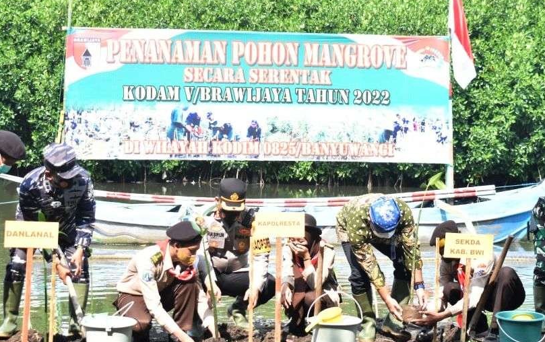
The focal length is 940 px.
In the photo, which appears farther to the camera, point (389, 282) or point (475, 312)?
point (389, 282)

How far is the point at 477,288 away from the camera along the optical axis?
25.0 feet

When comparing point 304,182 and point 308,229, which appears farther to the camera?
point 304,182

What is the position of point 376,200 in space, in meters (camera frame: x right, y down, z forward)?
(0.83, 0.23, 7.50)

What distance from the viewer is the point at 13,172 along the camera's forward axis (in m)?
25.4

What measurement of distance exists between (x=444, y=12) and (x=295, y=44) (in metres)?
9.50

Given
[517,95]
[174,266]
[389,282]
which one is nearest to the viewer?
[174,266]

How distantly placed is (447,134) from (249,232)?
26.3 feet

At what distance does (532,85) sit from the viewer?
76.4ft

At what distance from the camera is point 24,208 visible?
310 inches

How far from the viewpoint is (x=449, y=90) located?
51.0ft

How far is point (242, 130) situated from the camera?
52.6ft

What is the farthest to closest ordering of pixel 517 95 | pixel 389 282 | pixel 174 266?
pixel 517 95 → pixel 389 282 → pixel 174 266

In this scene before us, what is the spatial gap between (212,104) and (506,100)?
33.0ft

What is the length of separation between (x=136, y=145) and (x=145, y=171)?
29.7ft

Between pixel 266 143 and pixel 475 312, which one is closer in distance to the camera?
pixel 475 312

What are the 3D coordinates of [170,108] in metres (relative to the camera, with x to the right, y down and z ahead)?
(-1.72, -1.06, 15.93)

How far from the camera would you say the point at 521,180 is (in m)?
24.6

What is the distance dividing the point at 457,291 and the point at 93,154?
9060mm

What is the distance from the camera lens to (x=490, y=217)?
15.1m

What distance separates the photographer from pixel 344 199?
1463 cm

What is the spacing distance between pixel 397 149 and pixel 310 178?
304 inches

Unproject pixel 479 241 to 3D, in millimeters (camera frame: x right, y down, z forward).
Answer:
(1596, 542, 7227)
